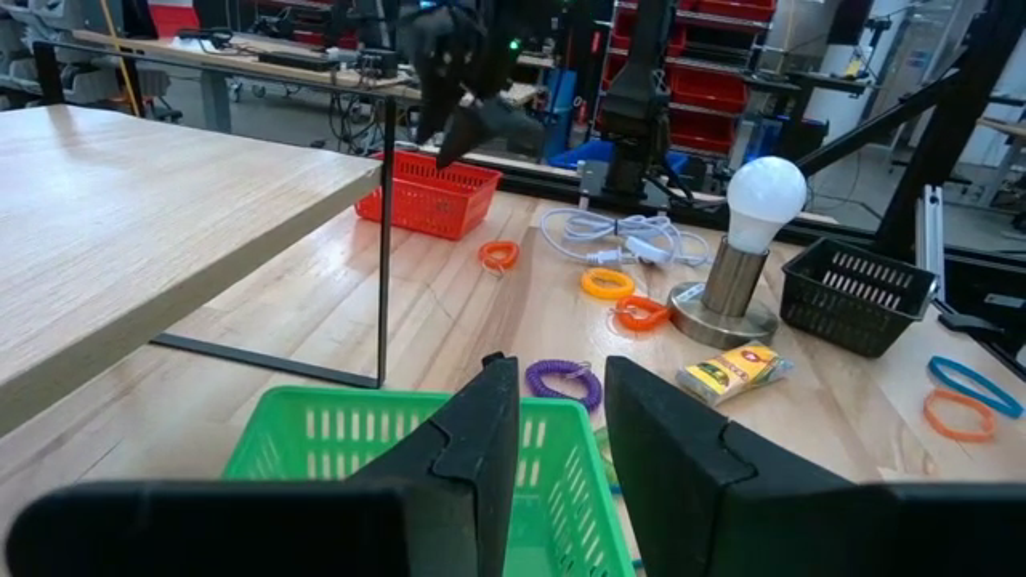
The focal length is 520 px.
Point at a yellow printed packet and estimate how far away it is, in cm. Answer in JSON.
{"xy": [749, 366], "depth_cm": 38.9}
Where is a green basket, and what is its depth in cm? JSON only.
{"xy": [318, 430], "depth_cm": 25.1}
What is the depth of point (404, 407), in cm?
25.2
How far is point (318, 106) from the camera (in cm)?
354.0
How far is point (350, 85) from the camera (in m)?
1.939
